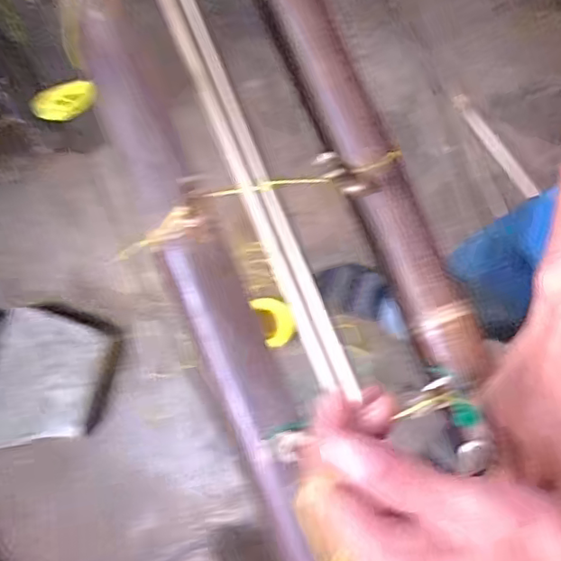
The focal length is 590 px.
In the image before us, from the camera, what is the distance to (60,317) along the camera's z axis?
1162mm

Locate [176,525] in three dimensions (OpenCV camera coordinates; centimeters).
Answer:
(-20.6, 48.5, 118.2)

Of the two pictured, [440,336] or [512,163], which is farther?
[512,163]

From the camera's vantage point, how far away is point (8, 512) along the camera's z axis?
115.4cm

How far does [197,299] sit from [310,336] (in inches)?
3.27

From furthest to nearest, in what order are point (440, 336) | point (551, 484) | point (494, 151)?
point (494, 151), point (440, 336), point (551, 484)

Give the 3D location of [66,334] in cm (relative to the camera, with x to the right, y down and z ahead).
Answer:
(-41.5, 10.4, 114.7)

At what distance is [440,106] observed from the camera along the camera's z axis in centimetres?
134.6

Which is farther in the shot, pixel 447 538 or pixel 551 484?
pixel 551 484

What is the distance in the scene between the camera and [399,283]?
0.406 meters

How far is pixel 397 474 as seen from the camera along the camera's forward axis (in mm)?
223

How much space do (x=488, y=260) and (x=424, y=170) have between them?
0.661 metres

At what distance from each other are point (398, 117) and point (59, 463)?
40.63 inches

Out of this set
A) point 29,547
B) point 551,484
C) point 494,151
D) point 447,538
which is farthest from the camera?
point 494,151

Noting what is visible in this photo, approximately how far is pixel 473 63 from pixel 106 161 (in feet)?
3.023

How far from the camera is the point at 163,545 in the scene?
3.823 feet

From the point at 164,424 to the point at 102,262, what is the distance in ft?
1.197

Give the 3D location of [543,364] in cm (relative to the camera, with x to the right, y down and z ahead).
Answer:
(13.9, 4.5, 31.0)

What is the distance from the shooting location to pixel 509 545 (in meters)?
0.203

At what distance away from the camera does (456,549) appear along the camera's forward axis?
0.205m

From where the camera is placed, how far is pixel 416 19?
137.7cm

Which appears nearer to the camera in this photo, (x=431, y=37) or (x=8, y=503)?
(x=8, y=503)

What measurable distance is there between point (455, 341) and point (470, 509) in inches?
7.42
